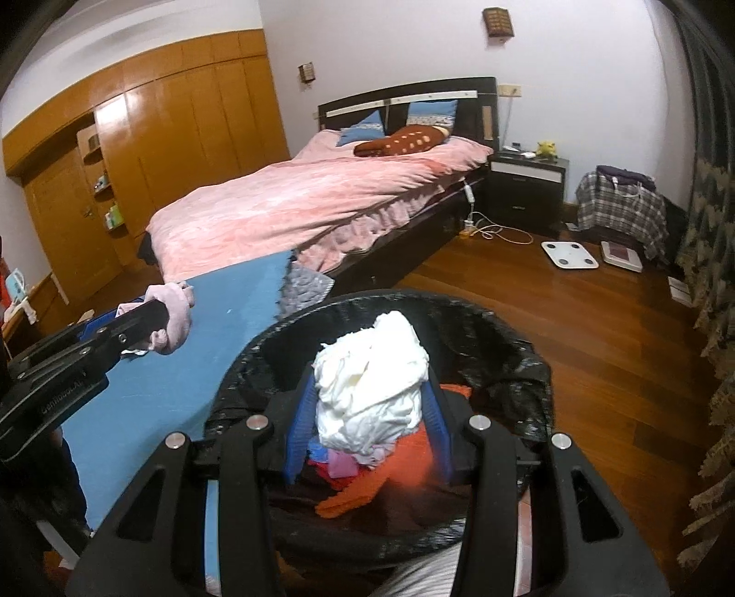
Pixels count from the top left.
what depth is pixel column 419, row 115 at 173.6cm.
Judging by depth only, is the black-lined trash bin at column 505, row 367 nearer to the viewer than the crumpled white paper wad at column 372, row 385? No.
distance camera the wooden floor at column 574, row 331 87.3cm.
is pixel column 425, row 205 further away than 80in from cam No.
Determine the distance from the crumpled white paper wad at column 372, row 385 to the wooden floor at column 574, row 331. 111.8cm.
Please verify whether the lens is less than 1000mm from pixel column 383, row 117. No.
